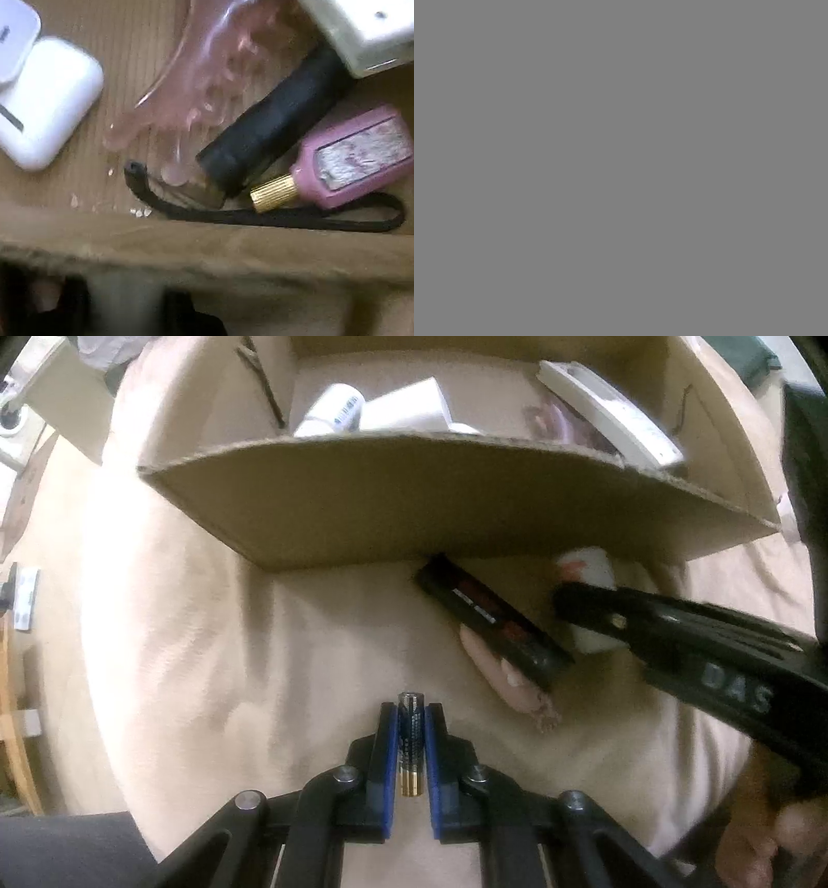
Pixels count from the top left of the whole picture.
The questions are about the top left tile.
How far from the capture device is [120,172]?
14.0 cm

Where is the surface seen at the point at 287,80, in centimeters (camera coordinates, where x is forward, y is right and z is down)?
(12.1, 2.9, -3.0)

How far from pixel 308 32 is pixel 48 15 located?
5.06 inches

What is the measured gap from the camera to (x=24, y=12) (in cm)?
13.6

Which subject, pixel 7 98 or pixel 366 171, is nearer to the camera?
pixel 366 171

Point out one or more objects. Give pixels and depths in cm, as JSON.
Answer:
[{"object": "white charger", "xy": [0, 47], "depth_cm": 12.6}, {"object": "white earbud case", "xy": [44, 102], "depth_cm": 13.2}, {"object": "white cylindrical container", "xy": [126, 334], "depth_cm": 9.8}, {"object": "black torch", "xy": [276, 117], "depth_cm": 11.9}, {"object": "pink bottle", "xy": [347, 158], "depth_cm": 11.4}]

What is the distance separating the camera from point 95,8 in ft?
0.52

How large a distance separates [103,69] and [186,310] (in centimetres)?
10.7

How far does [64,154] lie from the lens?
146mm

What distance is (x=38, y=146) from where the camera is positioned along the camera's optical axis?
13.0 centimetres

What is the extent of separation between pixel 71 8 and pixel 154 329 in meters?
0.15

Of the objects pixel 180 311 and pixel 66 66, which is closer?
pixel 180 311

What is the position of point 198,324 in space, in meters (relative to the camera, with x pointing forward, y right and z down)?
(0.091, -0.001, 0.042)

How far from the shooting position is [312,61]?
120mm

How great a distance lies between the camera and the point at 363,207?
0.384 feet

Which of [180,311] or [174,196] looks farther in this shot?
[174,196]

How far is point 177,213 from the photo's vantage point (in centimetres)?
12.8

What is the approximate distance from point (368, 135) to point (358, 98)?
0.02 m
